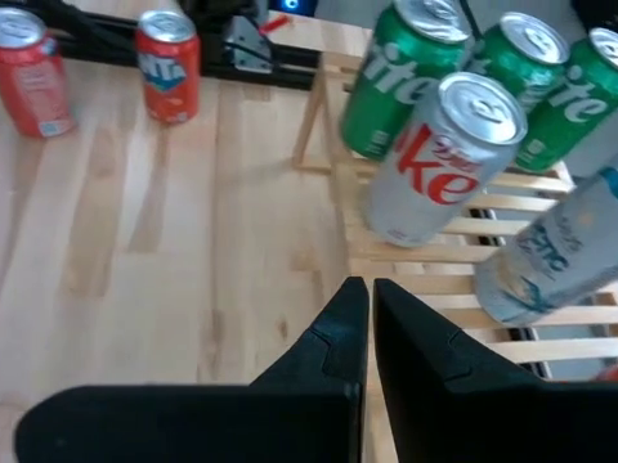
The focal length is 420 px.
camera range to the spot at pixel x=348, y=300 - 3.5 inches
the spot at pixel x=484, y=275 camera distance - 11.6 inches
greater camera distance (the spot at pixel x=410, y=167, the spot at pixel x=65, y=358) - the spot at pixel x=65, y=358
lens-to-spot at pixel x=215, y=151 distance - 21.1 inches
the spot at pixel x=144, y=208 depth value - 18.7 inches
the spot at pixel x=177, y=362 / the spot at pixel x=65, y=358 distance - 3.7 inches
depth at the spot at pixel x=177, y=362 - 15.8 inches
